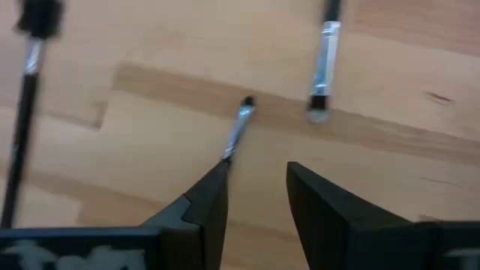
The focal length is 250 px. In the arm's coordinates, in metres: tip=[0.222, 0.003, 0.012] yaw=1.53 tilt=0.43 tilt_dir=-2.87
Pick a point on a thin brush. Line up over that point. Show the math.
Thin brush: at (238, 131)
Going straight down, the gripper lands at: (264, 168)
Error right in the image ≈ -0.015 m
Error up in the image ≈ 0.020 m
Image right, in the arm's axes = (cos(yaw), sin(yaw)) = (cos(1.53), sin(1.53)) = (0.041, 0.999)
Image up, in the arm's axes = (-sin(yaw), cos(yaw)) = (-0.999, 0.041)
Move = error right · image right + error up · image up = -0.015 · (0.041, 0.999) + 0.020 · (-0.999, 0.041) = (-0.021, -0.014) m
Target = tip + move = (0.222, 0.003) + (-0.021, -0.014) = (0.201, -0.011) m
Length of the move = √((-0.021)² + (-0.014)²) = 0.025 m
Already lined up (within 0.02 m)? 0.025 ≥ 0.02, so no
